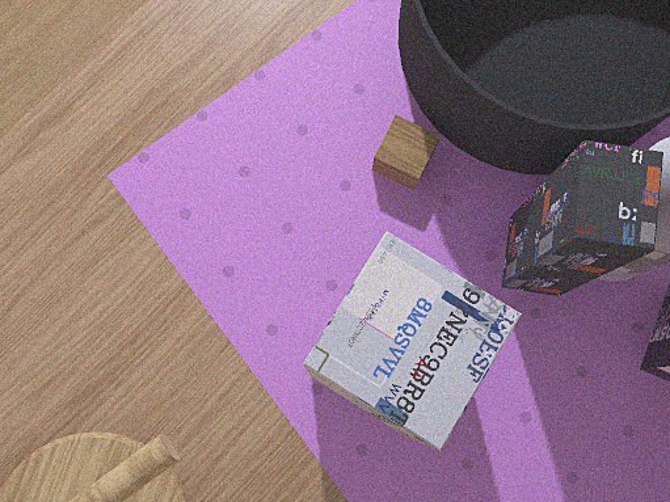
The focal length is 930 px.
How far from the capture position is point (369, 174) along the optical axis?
0.621m

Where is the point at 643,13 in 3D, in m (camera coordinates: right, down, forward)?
(0.213, -0.164, 0.636)

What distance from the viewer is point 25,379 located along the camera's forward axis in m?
0.598

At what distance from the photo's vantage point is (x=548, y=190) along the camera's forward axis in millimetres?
501

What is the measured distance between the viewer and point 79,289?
60.8 centimetres

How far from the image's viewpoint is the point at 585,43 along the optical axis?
0.632 meters

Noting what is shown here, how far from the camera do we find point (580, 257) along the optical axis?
468 millimetres

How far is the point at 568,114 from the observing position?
624 millimetres

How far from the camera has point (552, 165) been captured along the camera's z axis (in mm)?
594

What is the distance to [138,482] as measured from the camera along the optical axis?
0.370m
